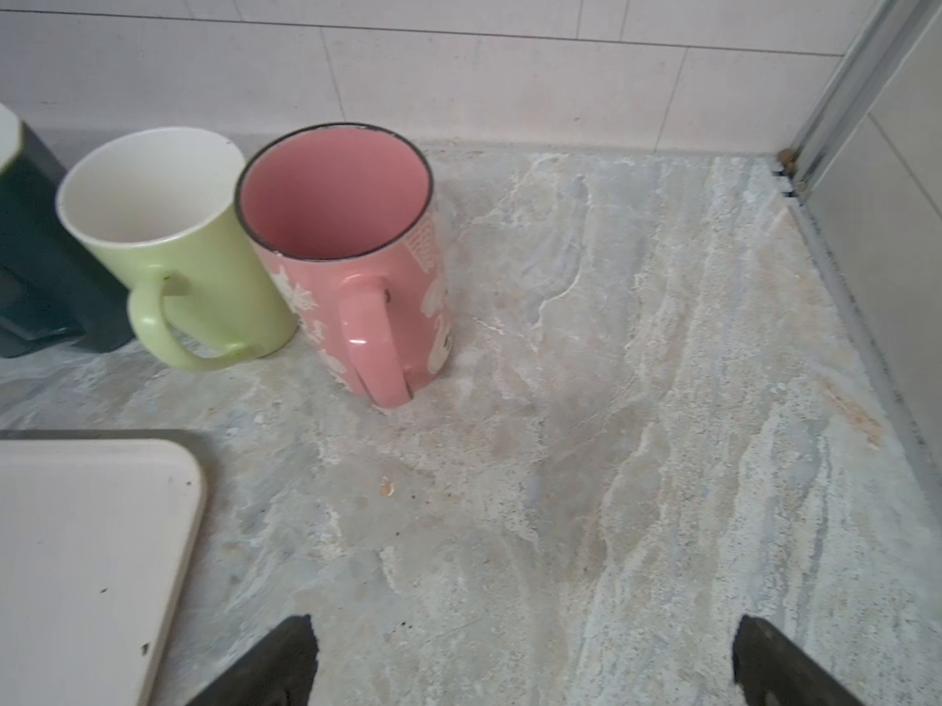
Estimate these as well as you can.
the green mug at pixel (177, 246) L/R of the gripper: Left.
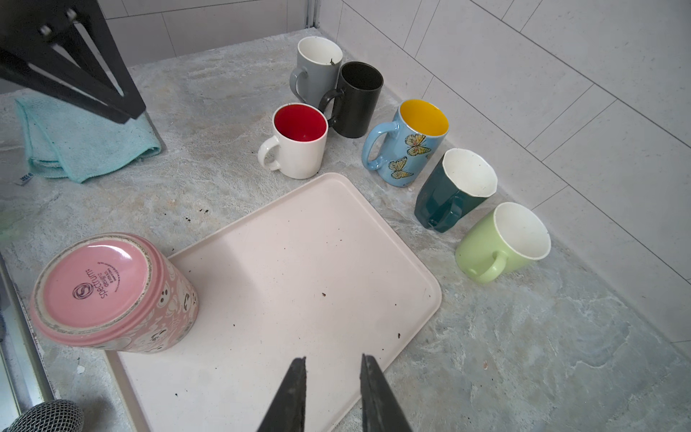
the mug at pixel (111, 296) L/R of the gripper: Left.
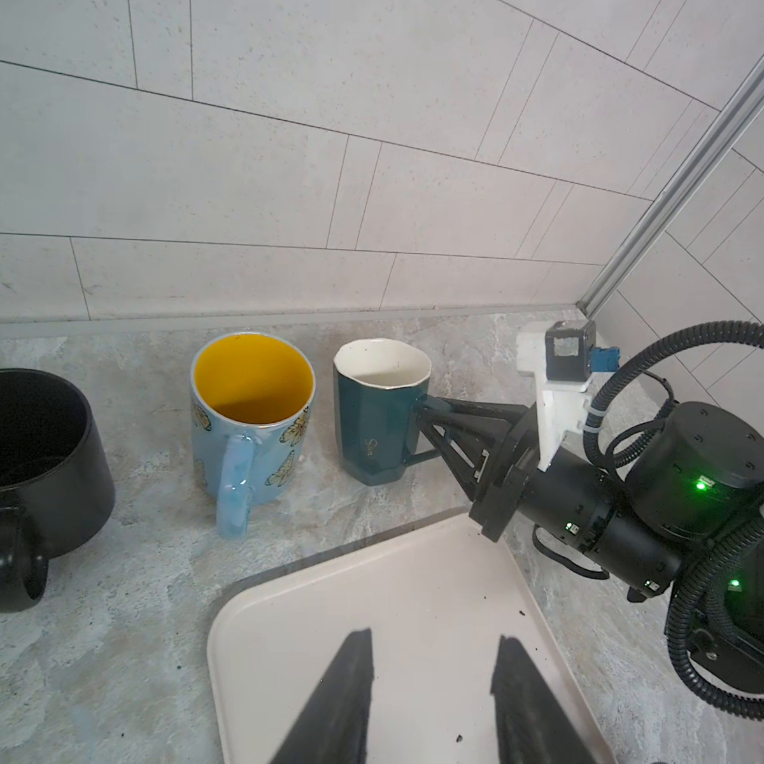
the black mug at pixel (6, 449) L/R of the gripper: Left.
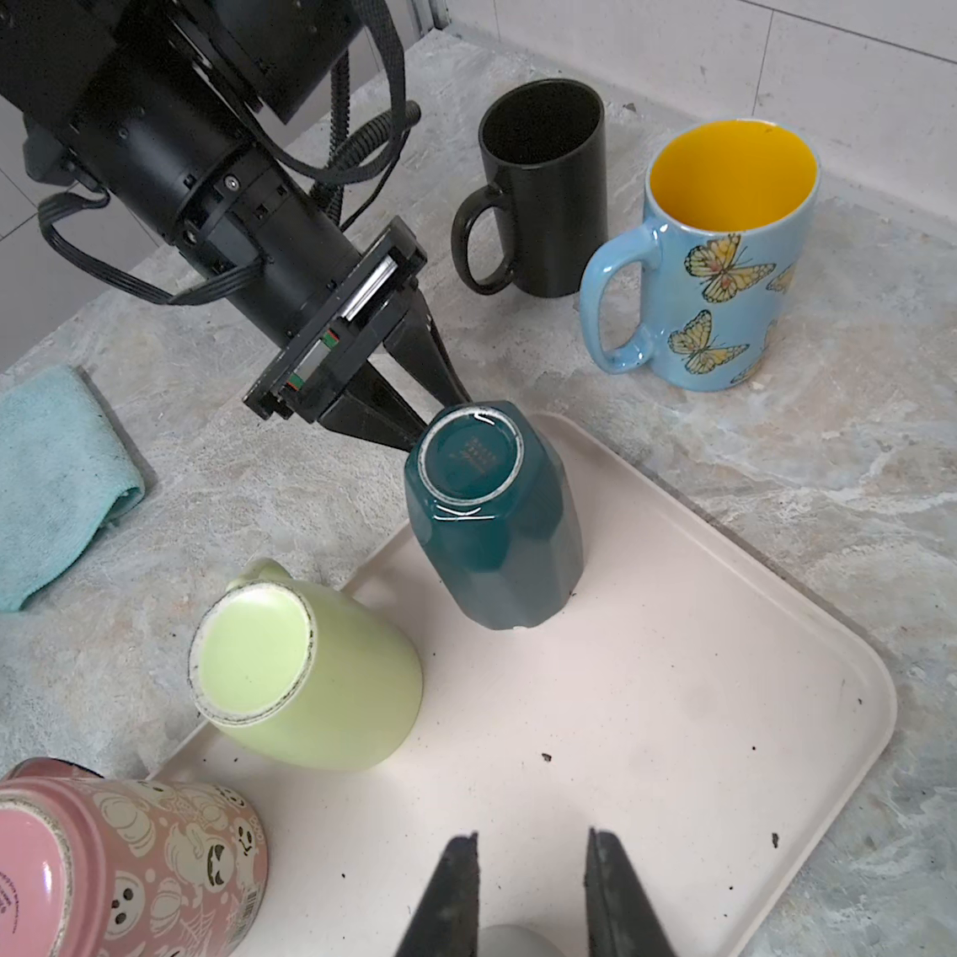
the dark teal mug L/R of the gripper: Left.
